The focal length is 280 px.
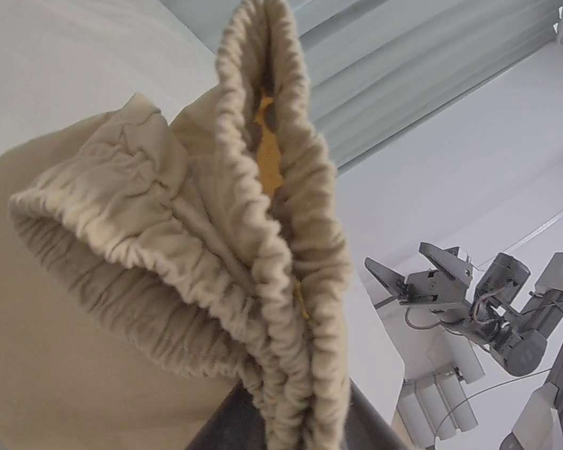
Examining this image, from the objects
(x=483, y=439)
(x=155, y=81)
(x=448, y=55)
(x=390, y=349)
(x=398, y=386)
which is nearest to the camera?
(x=155, y=81)

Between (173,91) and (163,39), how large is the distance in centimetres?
24.9

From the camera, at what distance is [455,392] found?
181.1cm

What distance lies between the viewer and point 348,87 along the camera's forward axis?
151.3 cm

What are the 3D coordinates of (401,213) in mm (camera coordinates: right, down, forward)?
(906, -87, 1988)

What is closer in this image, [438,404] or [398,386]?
[398,386]

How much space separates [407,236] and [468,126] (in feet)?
3.279

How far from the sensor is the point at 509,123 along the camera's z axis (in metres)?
1.673

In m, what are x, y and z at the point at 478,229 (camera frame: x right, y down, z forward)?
(1.839, 0.049, 2.237)

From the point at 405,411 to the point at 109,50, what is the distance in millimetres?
2756

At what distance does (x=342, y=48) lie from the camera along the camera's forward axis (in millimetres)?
1240

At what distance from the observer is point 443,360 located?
7.193 ft

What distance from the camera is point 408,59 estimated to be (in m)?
1.422

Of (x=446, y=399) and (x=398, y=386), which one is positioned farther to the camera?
(x=446, y=399)

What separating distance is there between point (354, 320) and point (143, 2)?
109.7cm

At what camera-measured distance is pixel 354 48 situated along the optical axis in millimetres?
1256

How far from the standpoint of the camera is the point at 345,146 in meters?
1.984

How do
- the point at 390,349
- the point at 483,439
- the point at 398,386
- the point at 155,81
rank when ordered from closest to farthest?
1. the point at 155,81
2. the point at 398,386
3. the point at 390,349
4. the point at 483,439

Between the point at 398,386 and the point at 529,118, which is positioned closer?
the point at 398,386

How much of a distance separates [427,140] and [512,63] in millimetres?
1087

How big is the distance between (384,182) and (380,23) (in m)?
1.187

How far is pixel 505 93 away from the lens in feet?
5.577

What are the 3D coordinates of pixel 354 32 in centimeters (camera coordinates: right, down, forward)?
(35.5, -94.9, 116.1)
